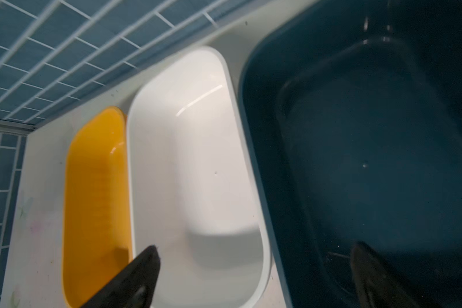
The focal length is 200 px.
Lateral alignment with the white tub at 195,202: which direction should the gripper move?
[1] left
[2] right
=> [1]
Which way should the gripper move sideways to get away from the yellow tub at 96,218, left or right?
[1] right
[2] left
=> [1]
